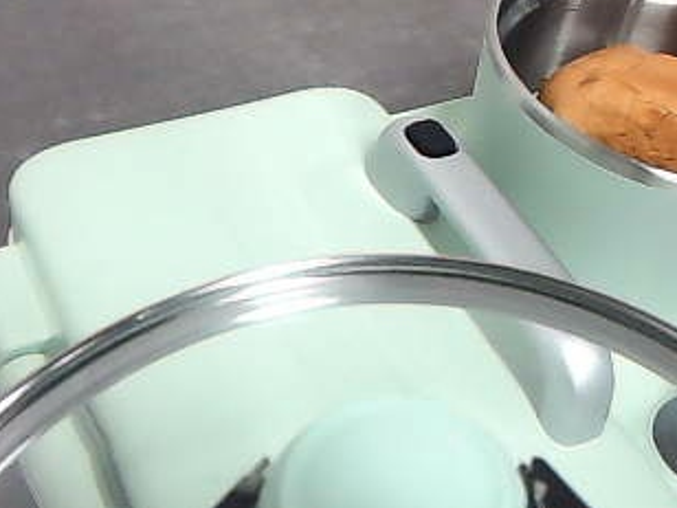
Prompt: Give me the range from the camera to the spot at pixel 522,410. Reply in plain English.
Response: 13.4 inches, roughly.

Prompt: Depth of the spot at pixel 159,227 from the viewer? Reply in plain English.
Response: 15.1 inches, roughly.

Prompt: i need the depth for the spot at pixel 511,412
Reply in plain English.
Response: 13.4 inches from the camera.

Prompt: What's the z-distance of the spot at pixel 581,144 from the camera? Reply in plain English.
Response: I'd say 14.1 inches.

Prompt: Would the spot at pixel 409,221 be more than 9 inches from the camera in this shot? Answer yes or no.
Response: Yes

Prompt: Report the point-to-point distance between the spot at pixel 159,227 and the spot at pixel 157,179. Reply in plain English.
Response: ~1.0 inches

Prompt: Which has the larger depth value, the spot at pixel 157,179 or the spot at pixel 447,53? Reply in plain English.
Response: The spot at pixel 447,53 is deeper.

